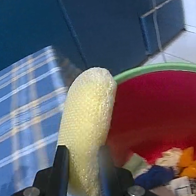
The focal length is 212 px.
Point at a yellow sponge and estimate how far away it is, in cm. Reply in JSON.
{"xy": [89, 125], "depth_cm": 12.6}
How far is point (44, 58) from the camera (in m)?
0.435
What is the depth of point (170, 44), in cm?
121.4
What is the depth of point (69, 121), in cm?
13.4
